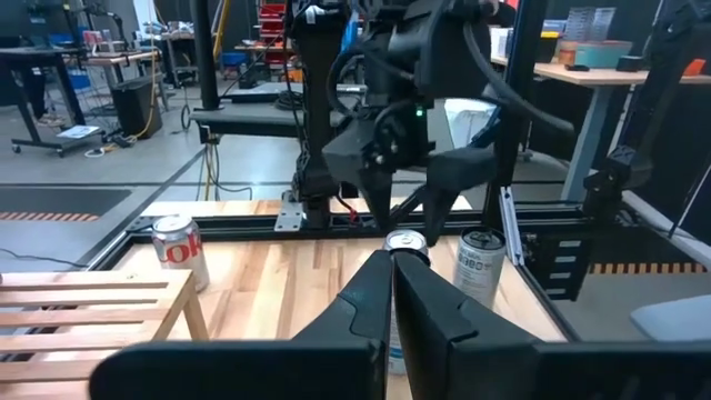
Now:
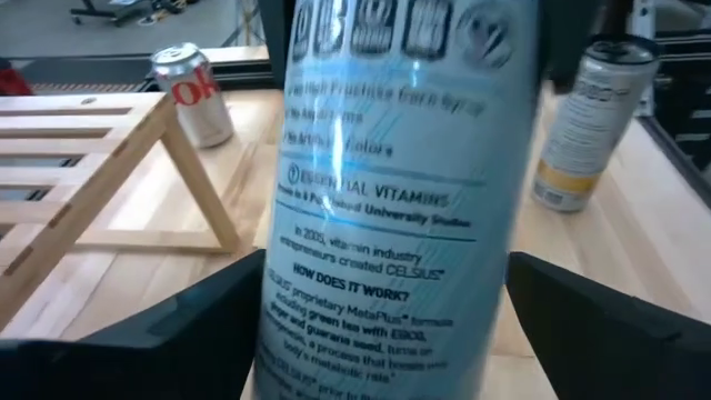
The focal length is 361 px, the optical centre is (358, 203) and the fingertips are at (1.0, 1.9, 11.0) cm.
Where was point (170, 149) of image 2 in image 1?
[186, 310]
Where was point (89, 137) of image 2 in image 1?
[138, 306]
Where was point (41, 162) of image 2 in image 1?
[105, 328]
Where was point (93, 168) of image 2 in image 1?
[151, 333]
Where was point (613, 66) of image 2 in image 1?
[480, 250]
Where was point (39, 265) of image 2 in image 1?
out of view
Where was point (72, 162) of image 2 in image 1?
[130, 328]
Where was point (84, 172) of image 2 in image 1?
[144, 336]
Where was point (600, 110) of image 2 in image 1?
[478, 275]
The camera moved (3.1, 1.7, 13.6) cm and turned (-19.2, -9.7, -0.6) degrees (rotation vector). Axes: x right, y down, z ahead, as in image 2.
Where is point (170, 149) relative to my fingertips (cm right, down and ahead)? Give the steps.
Match in image 1: (186, 310)
Lens distortion: small
With the camera's turn undone = (186, 310) rotated by (19.2, 9.7, 0.6) degrees = (261, 182)
Disparity in x = 261 - 170 = 91 px
Pixels from centre = 261 - 358 = -97 px
Depth = (focal length · move right - pixels from centre · move ahead) / disparity = (361 · 3.1 - (-97) · 13.6) / 91 = (1119.1 - (-1319.2)) / 91 = 2438.3 / 91 = 26.8 cm
Right of the camera = (x - centre x) · depth / focal length = (170 - 358) · 26.8 / 361 = -14.0 cm
Down from the camera = (y - centre y) · depth / focal length = (149 - 203) · 26.8 / 361 = -4.0 cm
Offset = (right, down, depth) - fingertips = (-14.0, -4.0, 26.8) - (1.0, 1.9, 11.0) = (-15.0, -5.9, 15.8) cm
Between the fingers? no
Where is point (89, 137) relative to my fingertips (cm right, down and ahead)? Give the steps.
Match in image 1: (138, 306)
Lens distortion: small
With the camera's turn undone = (138, 306) rotated by (19.2, 9.7, 0.6) degrees = (220, 177)
Disparity in x = 220 - 89 = 131 px
Pixels from centre = 220 - 358 = -138 px
Depth = (focal length · move right - pixels from centre · move ahead) / disparity = (361 · 3.1 - (-138) · 13.6) / 131 = (1119.1 - (-1876.8)) / 131 = 2995.9 / 131 = 22.9 cm
Right of the camera ≈ -17.3 cm
Down from the camera ≈ -4.3 cm
Offset = (right, down, depth) - fingertips = (-17.3, -4.3, 22.9) - (1.0, 1.9, 11.0) = (-18.3, -6.2, 11.9) cm
Between the fingers? no
